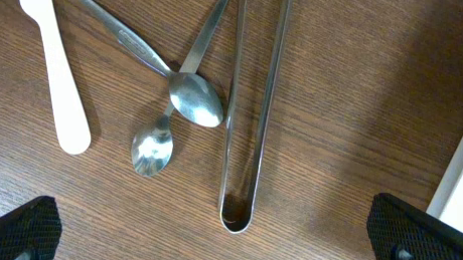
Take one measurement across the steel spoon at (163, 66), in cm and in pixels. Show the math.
Actual span ≈ 10.7 cm
Edge pixels: (111, 15), (220, 123)
Span in the image = √((220 − 111)² + (123 − 15)²) = 153 px
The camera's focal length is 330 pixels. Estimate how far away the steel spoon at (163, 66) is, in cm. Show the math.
Distance = focal length × actual span / span in the image = 330 × 10.7 / 153 = 23.1 cm
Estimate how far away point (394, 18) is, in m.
0.237
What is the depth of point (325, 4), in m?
0.236
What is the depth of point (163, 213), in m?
0.228
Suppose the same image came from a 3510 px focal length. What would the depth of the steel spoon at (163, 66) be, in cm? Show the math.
Distance = focal length × actual span / span in the image = 3510 × 10.7 / 153 = 245.5 cm
